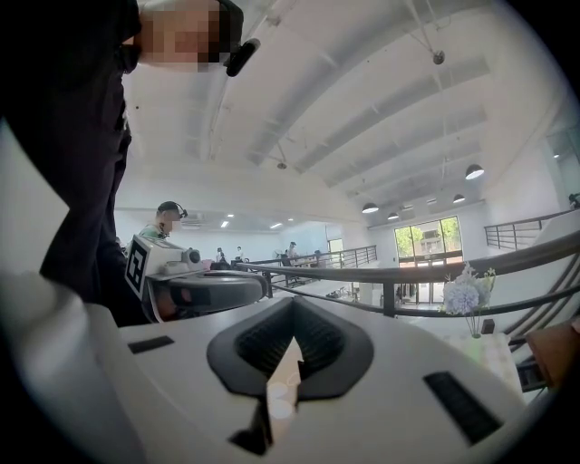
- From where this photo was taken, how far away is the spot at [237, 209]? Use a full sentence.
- In this image, the depth of the spot at [237, 209] is roughly 121.3 in.
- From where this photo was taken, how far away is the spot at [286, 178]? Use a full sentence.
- In this image, the depth of the spot at [286, 178] is roughly 151.8 in.
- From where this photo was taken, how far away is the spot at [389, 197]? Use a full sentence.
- In this image, the depth of the spot at [389, 197] is roughly 195.6 in.
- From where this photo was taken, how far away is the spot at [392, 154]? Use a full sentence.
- In this image, the depth of the spot at [392, 154] is roughly 119.7 in.
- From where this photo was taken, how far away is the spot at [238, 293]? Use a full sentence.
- In this image, the depth of the spot at [238, 293] is roughly 4.8 in.
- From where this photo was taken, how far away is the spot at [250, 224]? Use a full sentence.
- In this image, the depth of the spot at [250, 224] is roughly 215.3 in.
